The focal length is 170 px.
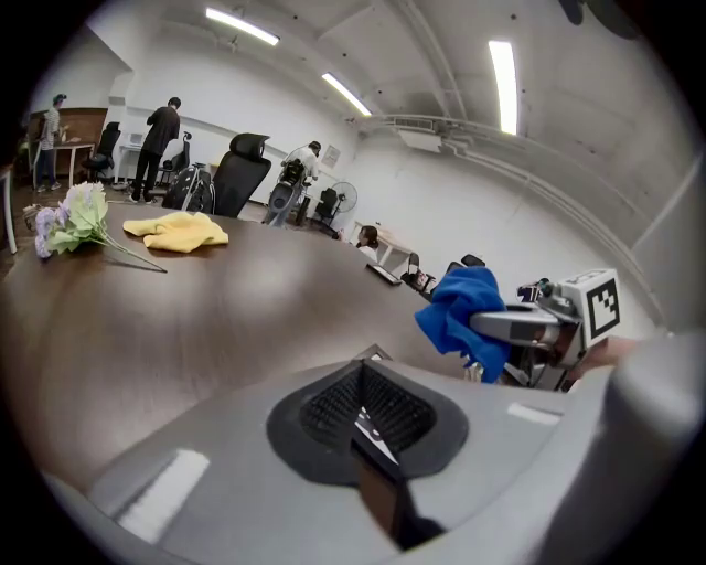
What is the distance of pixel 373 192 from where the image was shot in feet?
12.432

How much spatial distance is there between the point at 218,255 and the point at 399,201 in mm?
3739

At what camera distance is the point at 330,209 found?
412.5cm

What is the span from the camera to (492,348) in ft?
0.466

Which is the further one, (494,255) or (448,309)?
(494,255)

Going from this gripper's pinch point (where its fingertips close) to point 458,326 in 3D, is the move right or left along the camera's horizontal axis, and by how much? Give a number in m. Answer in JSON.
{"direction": "right", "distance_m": 0.105}

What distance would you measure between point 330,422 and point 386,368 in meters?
0.044

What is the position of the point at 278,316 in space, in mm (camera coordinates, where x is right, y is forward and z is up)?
(-129, 254, -59)

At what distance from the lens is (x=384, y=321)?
1.320 feet

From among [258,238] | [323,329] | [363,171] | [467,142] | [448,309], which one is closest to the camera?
[448,309]

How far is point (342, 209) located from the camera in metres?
4.212

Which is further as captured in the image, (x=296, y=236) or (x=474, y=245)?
(x=474, y=245)

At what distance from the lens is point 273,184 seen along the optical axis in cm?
338.2

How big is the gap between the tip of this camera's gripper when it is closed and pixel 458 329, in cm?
11.8

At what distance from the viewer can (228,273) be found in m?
0.272

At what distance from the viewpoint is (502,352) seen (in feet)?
0.451

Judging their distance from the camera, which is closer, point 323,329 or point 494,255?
point 323,329

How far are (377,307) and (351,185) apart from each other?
4.434m

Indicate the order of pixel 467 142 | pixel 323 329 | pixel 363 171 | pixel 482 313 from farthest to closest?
pixel 363 171
pixel 467 142
pixel 323 329
pixel 482 313

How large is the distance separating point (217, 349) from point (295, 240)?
1.667 feet

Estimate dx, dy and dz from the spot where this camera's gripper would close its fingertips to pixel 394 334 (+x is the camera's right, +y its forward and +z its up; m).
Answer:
(0.078, 0.262, -0.074)

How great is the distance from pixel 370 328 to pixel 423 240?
10.290 feet

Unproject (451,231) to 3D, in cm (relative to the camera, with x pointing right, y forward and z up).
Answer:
(174.0, 276.0, 91.0)

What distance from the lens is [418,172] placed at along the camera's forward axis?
3.136 metres

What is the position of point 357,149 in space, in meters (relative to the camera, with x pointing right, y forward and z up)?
(0.016, 4.135, 3.850)

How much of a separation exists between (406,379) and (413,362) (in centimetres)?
28.0

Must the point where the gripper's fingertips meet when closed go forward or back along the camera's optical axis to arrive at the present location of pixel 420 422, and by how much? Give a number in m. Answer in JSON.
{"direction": "back", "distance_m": 0.056}
